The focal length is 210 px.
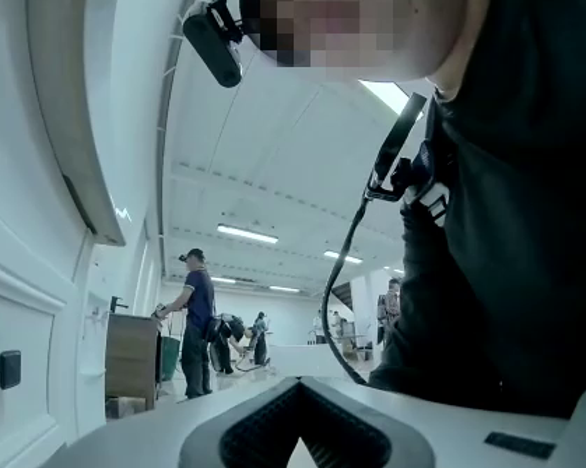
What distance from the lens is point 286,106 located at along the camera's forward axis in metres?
2.316

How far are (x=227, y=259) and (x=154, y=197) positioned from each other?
236.9cm

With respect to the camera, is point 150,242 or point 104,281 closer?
point 104,281

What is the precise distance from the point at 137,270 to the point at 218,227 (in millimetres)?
1646

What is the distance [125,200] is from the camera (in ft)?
5.425

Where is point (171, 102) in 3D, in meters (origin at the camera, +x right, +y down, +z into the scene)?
(-1.232, -1.400, 1.916)

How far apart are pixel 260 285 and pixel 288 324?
123.6cm

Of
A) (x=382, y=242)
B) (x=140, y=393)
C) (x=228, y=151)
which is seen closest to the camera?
(x=140, y=393)

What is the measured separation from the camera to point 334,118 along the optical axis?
2428mm

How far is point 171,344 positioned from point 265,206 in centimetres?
271.5

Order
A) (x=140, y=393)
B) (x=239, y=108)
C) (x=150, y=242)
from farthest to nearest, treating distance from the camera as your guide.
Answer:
1. (x=150, y=242)
2. (x=239, y=108)
3. (x=140, y=393)

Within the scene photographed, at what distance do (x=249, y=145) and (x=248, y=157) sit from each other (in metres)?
0.196

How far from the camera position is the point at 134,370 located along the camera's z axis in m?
0.997

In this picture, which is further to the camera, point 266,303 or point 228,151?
point 266,303

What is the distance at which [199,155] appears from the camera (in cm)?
283.0

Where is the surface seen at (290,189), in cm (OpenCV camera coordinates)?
(-4.7, -74.3, 351.8)

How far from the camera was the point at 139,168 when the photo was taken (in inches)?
73.65

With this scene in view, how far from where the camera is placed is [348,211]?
13.313ft

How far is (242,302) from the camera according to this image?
196.97 inches

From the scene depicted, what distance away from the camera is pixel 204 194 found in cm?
346.1

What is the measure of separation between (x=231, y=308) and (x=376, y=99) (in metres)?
4.892

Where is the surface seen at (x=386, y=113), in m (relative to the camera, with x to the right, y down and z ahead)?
(1.027, -1.395, 2.185)
